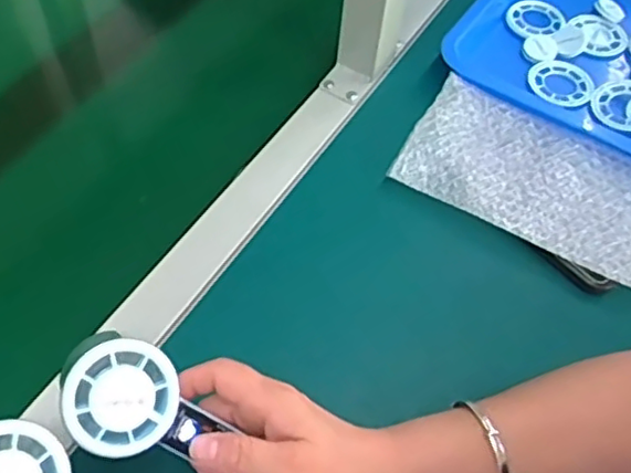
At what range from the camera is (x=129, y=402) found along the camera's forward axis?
344 mm

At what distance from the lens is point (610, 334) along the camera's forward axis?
20.01 inches

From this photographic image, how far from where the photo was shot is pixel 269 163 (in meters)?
0.572

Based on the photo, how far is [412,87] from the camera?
1.945ft

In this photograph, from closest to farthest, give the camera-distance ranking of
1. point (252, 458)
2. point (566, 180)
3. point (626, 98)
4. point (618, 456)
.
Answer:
point (252, 458), point (618, 456), point (566, 180), point (626, 98)

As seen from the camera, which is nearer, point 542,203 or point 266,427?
point 266,427

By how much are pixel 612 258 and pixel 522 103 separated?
0.520ft

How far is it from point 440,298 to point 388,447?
0.514ft

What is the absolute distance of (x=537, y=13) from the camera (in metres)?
0.691

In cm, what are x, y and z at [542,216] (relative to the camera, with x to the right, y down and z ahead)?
(17.4, -1.6, 53.7)

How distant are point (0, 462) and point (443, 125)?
0.411 m

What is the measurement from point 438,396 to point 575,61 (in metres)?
0.365

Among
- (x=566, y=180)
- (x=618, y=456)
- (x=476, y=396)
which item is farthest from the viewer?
(x=566, y=180)

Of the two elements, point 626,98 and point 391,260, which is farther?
point 626,98

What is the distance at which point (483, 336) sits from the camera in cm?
51.4

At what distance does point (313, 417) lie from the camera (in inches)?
14.99

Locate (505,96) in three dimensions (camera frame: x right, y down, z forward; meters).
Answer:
(0.164, -0.122, 0.597)

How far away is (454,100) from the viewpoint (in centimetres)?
58.9

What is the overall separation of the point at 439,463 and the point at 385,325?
0.451ft

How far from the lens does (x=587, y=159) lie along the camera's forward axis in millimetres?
571

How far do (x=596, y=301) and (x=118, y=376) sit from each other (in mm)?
351

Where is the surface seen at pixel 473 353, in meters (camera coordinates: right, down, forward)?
(0.114, 0.084, 0.510)

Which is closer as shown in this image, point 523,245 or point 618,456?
point 618,456
